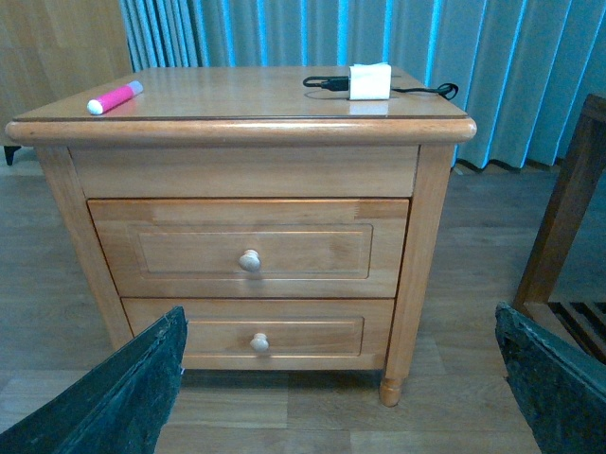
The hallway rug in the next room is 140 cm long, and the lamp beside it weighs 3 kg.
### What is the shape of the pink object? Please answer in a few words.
A slim cylinder

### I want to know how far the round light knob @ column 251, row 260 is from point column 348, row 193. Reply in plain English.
The round light knob @ column 251, row 260 and point column 348, row 193 are 5.5 inches apart.

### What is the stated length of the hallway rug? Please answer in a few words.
140 cm

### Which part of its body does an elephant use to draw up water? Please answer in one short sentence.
An elephant uses its trunk to draw up water.

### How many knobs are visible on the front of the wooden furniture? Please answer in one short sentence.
There are two knobs visible.

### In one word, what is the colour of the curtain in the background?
Blue

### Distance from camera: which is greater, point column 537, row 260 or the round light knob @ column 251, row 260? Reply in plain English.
Of the pair point column 537, row 260 and the round light knob @ column 251, row 260, the one farther out is point column 537, row 260.

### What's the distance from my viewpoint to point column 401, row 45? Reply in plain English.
Point column 401, row 45 is at a depth of 55.9 inches.

